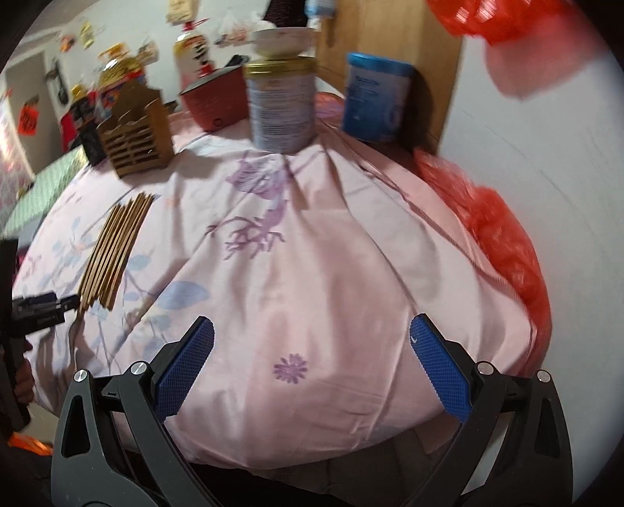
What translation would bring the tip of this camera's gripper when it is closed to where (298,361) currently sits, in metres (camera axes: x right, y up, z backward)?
(-0.012, -0.050, -0.043)

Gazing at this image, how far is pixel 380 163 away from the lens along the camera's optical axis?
14.22 inches

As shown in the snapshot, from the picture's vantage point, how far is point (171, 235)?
0.913ft

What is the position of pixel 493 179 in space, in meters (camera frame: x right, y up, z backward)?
(0.241, 0.093, -0.243)

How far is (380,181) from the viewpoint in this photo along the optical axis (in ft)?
1.064

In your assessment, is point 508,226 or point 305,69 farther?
point 305,69

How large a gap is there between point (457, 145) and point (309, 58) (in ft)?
0.920

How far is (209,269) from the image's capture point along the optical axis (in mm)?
247

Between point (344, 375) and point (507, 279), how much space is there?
0.211 m

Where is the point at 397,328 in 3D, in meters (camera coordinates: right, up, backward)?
(0.071, -0.066, -0.184)

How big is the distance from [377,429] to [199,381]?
152 millimetres

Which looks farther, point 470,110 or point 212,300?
point 470,110

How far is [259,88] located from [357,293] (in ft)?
1.132

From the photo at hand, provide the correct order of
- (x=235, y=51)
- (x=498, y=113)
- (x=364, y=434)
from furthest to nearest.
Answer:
(x=235, y=51) > (x=498, y=113) > (x=364, y=434)

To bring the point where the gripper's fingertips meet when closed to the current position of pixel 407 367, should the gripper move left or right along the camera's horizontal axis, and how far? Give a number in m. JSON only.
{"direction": "right", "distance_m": 0.075}

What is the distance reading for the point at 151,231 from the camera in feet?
0.932

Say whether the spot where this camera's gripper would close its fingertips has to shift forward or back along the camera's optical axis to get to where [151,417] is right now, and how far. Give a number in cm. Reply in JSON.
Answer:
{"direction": "back", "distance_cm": 8.6}

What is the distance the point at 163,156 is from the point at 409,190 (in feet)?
1.470

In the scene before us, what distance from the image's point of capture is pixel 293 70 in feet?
0.975

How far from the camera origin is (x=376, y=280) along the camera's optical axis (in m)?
0.213

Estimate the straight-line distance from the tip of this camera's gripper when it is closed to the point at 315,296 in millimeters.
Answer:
75

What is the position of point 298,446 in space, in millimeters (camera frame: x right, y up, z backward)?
(-10, -149, -136)

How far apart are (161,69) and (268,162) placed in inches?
103.40

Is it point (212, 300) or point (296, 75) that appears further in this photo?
point (296, 75)

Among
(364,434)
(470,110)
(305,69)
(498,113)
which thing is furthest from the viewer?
(305,69)

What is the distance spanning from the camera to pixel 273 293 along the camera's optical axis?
0.224 m

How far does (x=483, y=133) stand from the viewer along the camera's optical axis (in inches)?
9.38
